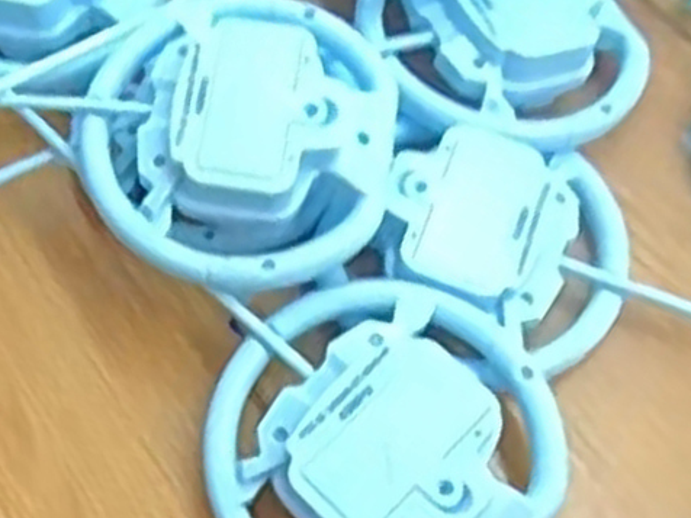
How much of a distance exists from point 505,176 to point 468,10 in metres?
0.065

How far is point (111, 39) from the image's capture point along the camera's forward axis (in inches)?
14.49

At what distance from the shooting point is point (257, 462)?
0.322 metres

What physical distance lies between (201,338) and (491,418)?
0.098 metres

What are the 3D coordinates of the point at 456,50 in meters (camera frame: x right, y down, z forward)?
(0.038, -0.073, 0.395)

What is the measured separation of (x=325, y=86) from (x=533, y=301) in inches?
3.77

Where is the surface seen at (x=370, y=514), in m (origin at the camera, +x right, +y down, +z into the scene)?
(0.006, 0.071, 0.309)

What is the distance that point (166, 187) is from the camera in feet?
1.109

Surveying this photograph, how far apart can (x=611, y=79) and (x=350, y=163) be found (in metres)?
0.118

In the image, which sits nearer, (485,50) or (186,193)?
(186,193)

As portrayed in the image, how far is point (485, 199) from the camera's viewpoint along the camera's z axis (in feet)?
1.200

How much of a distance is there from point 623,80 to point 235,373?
0.593ft

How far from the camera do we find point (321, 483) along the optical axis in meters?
0.311

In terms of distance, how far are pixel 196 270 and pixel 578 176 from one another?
5.62 inches

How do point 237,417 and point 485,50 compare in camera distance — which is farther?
point 485,50

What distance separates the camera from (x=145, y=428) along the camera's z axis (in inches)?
13.68

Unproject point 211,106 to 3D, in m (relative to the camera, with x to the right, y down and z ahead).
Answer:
(-0.042, -0.047, 0.339)

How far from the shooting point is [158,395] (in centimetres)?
35.3

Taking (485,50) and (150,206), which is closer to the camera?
(150,206)

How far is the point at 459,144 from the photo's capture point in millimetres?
374

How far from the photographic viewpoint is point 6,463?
338 mm
